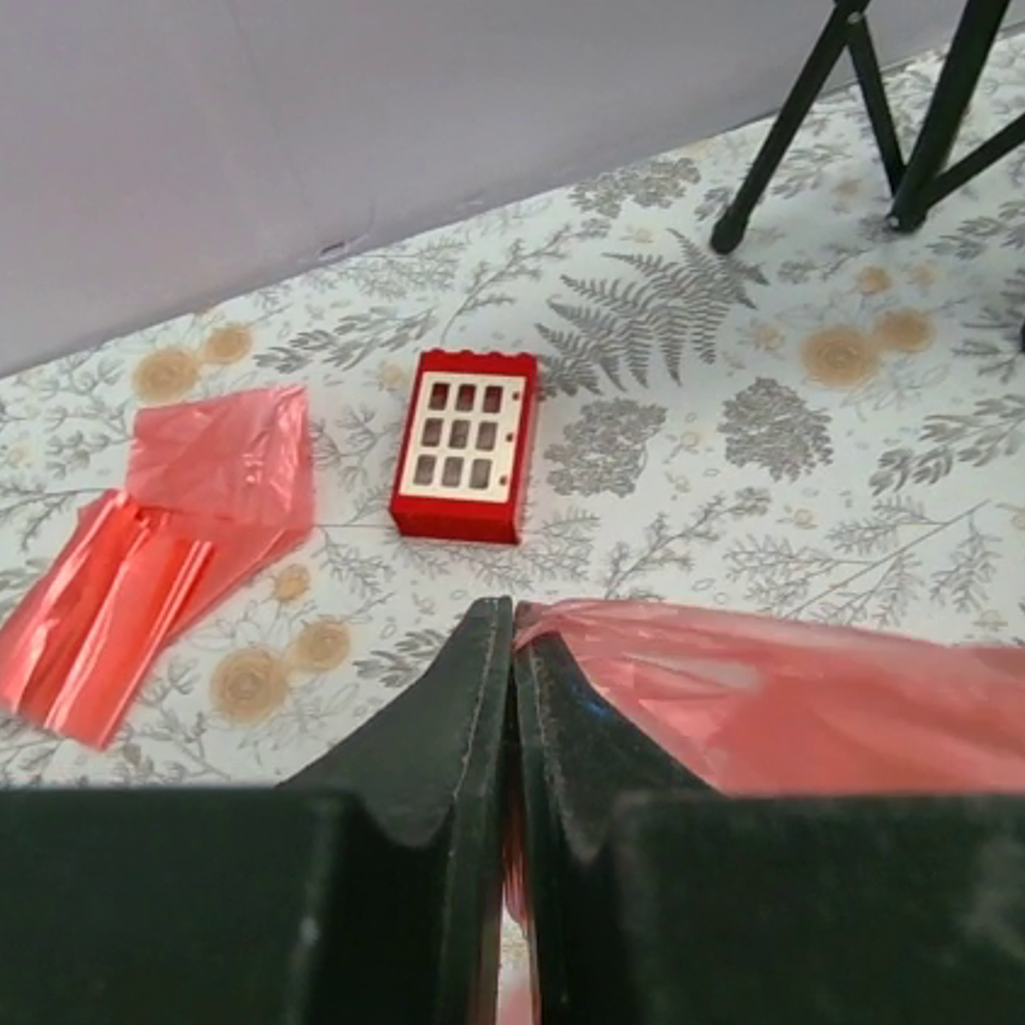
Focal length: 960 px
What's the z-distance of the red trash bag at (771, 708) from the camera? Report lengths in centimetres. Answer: 44.7 cm
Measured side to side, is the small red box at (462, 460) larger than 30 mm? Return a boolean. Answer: true
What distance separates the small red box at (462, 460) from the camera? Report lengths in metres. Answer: 0.482 m
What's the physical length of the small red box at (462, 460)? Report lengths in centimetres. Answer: 10.0 cm
